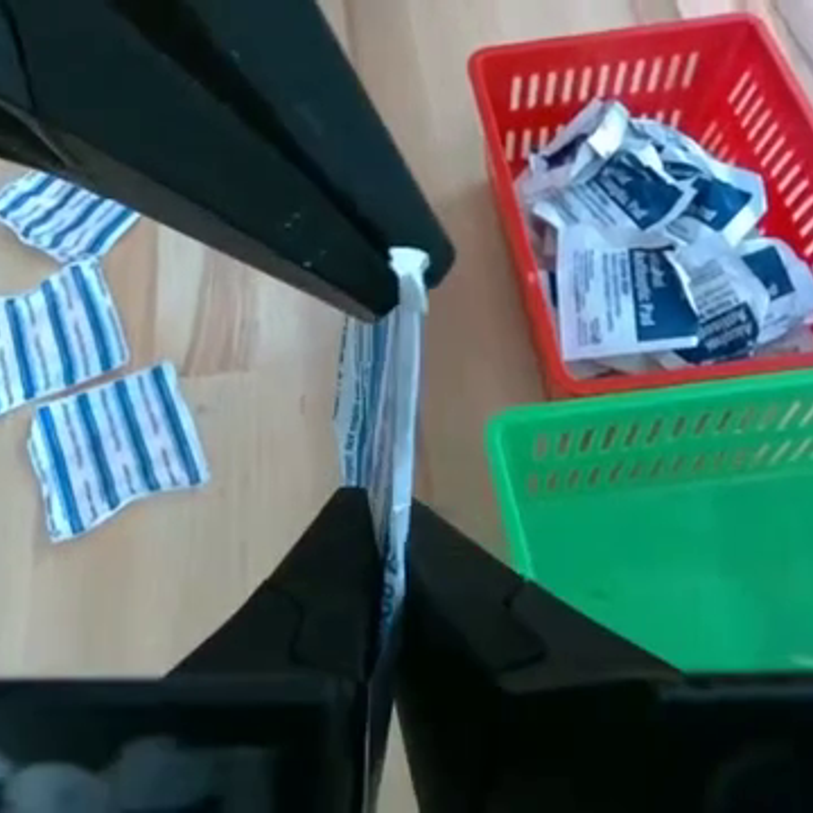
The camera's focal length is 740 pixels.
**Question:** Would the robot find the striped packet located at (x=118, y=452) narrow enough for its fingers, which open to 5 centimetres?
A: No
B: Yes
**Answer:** A

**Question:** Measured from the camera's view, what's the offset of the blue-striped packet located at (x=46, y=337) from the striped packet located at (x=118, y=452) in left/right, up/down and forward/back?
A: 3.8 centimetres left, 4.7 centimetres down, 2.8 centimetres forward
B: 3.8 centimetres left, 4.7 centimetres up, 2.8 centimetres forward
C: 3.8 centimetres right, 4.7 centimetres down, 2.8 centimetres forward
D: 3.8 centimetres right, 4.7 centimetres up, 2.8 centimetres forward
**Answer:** B

